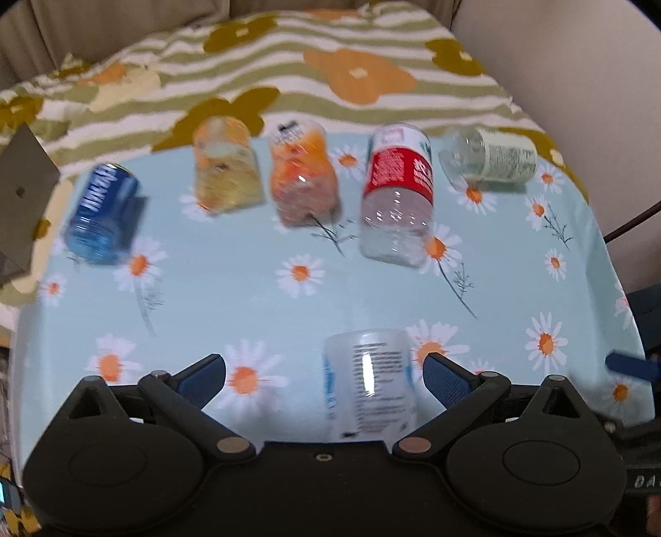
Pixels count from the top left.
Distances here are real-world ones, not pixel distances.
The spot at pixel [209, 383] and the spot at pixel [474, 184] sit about 33.8 centimetres from each other.
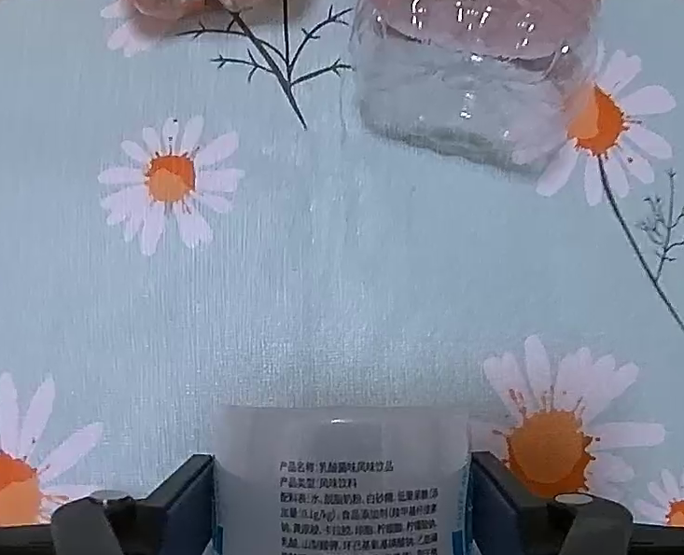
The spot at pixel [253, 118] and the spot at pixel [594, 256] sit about 10.9 centimetres from each other.
